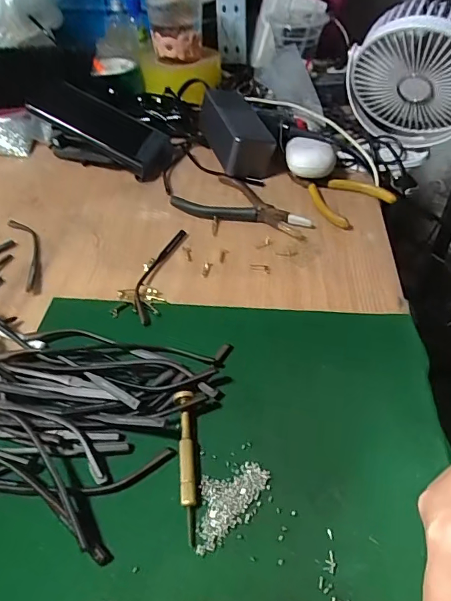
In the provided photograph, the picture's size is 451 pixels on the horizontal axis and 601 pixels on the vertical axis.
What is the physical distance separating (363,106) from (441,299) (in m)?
0.903

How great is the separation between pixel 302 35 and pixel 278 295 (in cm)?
51.7

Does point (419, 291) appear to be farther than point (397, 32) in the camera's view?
Yes

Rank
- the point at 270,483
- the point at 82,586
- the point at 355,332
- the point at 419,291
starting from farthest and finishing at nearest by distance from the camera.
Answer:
the point at 419,291, the point at 355,332, the point at 270,483, the point at 82,586

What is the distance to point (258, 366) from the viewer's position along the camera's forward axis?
1.129 ft

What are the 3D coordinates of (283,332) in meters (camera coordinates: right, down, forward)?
(0.047, 0.026, 0.367)

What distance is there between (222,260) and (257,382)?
142mm

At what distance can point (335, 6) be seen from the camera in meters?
0.833

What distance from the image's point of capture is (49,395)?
0.318m

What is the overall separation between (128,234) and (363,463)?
318 mm

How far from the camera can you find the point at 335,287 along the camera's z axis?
399mm

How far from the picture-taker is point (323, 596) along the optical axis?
0.233 meters

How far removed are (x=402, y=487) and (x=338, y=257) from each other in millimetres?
219

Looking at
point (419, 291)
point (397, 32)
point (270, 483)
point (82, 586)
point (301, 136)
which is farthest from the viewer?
point (419, 291)

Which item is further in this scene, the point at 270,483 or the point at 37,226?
the point at 37,226

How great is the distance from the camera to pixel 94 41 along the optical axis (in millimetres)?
791

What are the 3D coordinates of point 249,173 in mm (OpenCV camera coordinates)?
(28, -148, 522)

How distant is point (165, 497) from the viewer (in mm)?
273

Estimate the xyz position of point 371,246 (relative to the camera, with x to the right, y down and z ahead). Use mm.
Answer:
(145, -54, 443)

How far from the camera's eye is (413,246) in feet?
4.445

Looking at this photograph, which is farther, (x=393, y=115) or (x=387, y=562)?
(x=393, y=115)

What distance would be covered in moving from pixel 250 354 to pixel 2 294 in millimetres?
235

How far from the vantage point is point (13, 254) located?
1.487 ft
